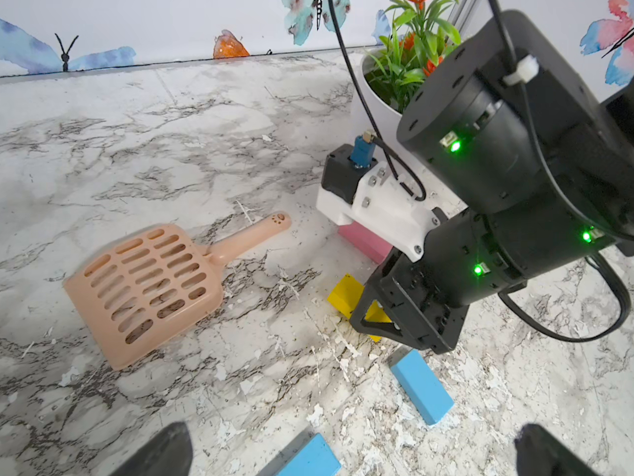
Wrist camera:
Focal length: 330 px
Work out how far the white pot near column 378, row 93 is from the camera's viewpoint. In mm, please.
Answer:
I'd estimate 358 millimeters.
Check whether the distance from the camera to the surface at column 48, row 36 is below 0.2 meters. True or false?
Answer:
false
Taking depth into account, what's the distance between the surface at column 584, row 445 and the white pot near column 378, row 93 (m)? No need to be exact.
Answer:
That's roughly 0.41 meters.
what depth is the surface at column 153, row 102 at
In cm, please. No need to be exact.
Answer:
Roughly 42 centimeters from the viewpoint.
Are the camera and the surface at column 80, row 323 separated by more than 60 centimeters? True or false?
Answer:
false
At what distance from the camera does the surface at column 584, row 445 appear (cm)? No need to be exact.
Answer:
Depth: 31 centimeters.
